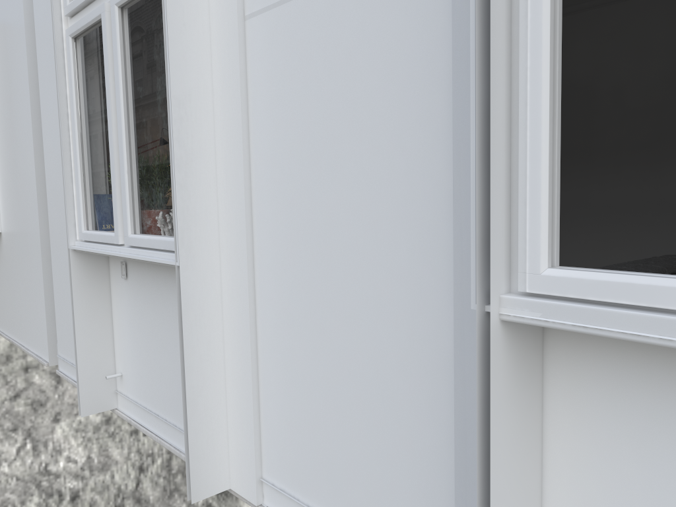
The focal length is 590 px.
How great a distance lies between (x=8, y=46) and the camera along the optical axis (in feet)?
12.4

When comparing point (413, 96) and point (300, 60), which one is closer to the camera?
point (413, 96)

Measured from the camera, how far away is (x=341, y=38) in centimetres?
147

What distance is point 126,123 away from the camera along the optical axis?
86.3 inches

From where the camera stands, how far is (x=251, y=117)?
179 cm

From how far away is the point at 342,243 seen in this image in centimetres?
153

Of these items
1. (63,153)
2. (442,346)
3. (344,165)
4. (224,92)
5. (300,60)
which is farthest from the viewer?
(63,153)

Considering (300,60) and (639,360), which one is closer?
(639,360)

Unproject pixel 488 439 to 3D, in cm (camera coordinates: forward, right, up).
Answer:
(106, 27, -34)

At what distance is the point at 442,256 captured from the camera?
128cm

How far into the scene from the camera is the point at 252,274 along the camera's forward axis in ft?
6.05

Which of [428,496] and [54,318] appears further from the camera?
[54,318]

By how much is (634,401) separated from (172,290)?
1736 millimetres

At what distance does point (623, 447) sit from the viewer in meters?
1.02

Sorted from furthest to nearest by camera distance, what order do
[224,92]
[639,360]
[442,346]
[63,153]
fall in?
[63,153], [224,92], [442,346], [639,360]

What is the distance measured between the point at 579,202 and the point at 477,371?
5383 mm

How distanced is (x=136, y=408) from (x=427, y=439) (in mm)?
1740

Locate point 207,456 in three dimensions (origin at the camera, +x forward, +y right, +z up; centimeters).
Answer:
(196, -44, -69)

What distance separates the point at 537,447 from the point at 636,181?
5.08 meters

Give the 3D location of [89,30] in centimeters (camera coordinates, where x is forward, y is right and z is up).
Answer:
(241, -103, 91)

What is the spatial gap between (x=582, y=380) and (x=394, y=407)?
1.64 feet

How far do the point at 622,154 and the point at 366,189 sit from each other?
4933mm

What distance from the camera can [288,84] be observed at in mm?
1641
